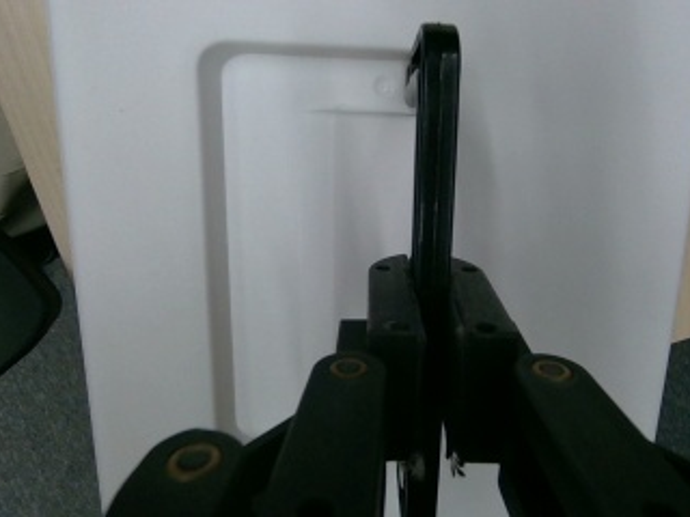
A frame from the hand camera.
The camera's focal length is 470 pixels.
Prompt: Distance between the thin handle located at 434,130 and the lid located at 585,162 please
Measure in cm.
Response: ~10.9 cm

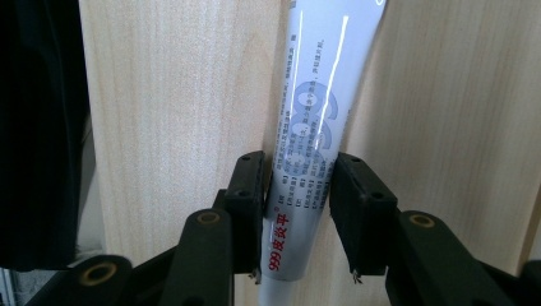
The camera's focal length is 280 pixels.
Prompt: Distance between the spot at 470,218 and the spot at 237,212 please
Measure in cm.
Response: ~10.1 cm

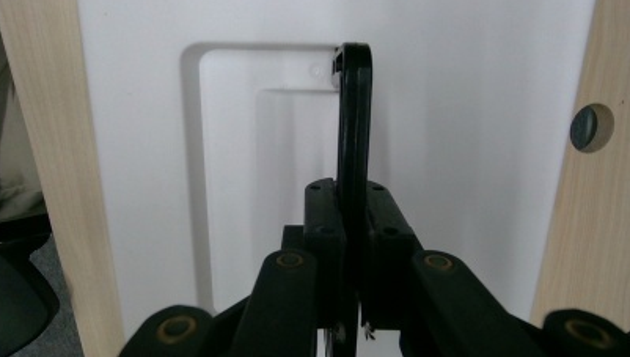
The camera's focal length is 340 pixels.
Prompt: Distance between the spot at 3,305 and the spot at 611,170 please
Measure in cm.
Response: ~57.8 cm

